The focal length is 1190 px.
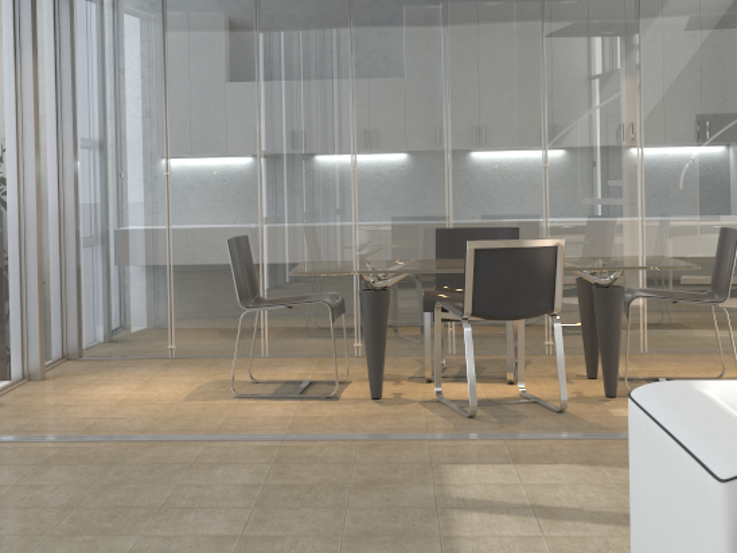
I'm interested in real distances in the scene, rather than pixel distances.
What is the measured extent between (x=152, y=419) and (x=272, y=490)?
1676mm

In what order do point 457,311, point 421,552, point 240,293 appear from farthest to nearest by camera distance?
1. point 240,293
2. point 457,311
3. point 421,552

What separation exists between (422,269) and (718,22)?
10.3ft

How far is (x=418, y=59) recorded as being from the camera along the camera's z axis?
8354 mm

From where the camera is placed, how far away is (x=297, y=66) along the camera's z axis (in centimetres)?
837

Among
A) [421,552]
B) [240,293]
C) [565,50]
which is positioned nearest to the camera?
[421,552]

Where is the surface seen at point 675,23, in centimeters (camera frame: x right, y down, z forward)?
(212, -175, 829)

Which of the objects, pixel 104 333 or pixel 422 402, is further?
pixel 104 333

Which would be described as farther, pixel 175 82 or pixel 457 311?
pixel 175 82

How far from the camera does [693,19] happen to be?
828cm

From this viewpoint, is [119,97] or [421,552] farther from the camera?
[119,97]

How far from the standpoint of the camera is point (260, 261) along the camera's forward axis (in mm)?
8503

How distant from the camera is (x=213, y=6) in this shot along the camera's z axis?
8.34 m

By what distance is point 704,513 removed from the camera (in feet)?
7.66

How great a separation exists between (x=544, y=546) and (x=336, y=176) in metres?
4.66

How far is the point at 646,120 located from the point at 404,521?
15.7ft

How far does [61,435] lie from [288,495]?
166cm

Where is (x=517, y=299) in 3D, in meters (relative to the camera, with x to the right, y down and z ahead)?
(0.77, 0.12, 6.28)

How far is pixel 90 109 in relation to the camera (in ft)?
27.7

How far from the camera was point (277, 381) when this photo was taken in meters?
7.42

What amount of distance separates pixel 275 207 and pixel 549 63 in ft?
7.12

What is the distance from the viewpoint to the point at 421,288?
334 inches

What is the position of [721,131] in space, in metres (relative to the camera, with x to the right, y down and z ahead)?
(2.43, -1.00, 8.31)
